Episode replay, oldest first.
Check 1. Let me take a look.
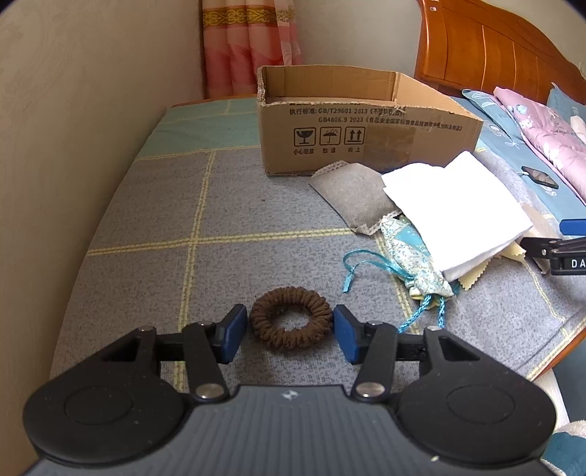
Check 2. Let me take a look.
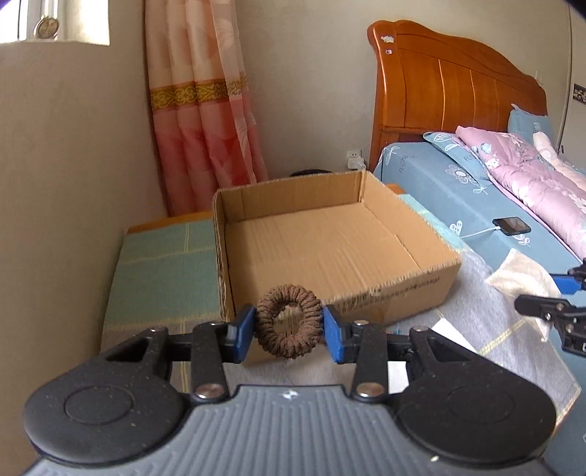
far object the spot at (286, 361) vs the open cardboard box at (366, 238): open cardboard box at (366, 238)
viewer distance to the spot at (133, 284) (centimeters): 33.3
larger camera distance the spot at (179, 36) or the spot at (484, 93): spot at (484, 93)
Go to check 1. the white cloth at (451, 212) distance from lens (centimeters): 17.8
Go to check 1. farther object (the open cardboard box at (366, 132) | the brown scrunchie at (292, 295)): open cardboard box
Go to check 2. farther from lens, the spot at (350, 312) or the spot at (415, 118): spot at (415, 118)
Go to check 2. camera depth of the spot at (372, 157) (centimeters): 123.1
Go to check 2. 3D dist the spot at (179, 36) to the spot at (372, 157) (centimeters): 99.8
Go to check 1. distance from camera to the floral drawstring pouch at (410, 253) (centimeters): 16.7
